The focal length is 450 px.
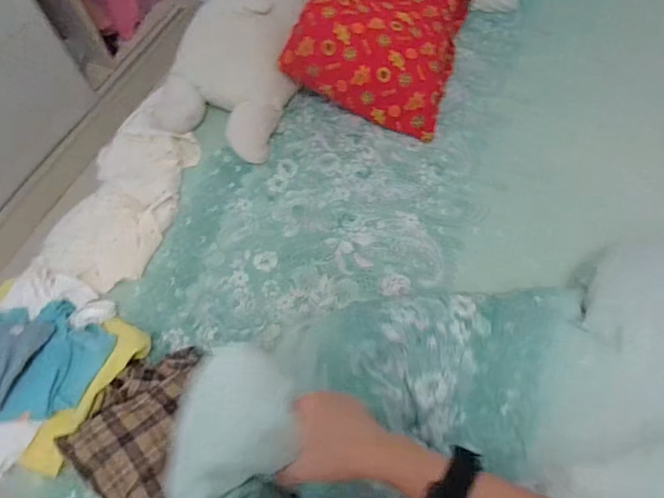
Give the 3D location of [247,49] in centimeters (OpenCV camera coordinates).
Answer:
(-20.9, -49.6, 110.4)

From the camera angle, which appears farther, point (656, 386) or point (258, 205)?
point (258, 205)

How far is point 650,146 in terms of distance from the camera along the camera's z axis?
1063mm

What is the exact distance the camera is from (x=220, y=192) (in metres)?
1.042

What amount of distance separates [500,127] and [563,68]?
0.944 ft

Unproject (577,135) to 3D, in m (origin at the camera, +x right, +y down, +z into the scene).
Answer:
(0.610, -0.282, 1.090)

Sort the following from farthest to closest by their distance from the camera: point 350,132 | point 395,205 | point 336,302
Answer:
1. point 350,132
2. point 395,205
3. point 336,302

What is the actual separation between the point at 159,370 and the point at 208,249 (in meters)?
0.280

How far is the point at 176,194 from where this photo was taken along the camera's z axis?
1029mm

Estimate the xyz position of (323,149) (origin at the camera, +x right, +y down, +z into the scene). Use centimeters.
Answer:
(-2.1, -24.5, 109.2)

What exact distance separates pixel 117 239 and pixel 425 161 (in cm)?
70.5

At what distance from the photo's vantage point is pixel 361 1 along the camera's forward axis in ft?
3.493

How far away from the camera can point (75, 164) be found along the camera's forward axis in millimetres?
1718

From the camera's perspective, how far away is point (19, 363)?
2.522 ft

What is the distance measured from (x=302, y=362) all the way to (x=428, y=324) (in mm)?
203

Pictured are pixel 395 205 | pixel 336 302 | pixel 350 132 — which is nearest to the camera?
pixel 336 302

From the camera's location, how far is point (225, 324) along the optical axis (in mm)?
904

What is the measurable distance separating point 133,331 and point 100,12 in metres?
1.645

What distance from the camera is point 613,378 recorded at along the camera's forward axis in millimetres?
677

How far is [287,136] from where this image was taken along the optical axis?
1105mm

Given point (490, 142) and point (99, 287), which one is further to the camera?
point (490, 142)

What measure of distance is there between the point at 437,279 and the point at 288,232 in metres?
0.331
